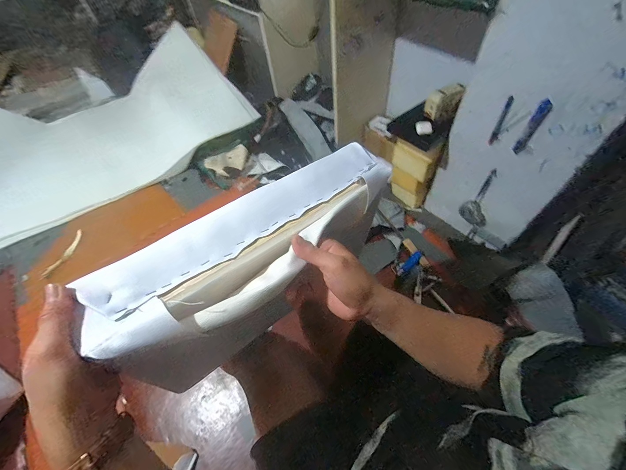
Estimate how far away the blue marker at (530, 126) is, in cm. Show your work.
Edges: (550, 100), (514, 153)
Physical size parallel to the image plane ≈ 15.5 cm
Apparent size = √((550 - 514)² + (153 - 100)²) = 64 px
Focal length ≈ 270 px
Distance = focal length × physical size / apparent size = 270 × 15.5 / 64 = 65.4 cm
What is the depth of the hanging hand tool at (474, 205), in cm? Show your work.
Edges: (494, 168), (480, 227)
Physical size parallel to the image plane ≈ 19.1 cm
Apparent size = √((494 - 480)² + (227 - 168)²) = 61 px
Distance = focal length × physical size / apparent size = 270 × 19.1 / 61 = 84.5 cm
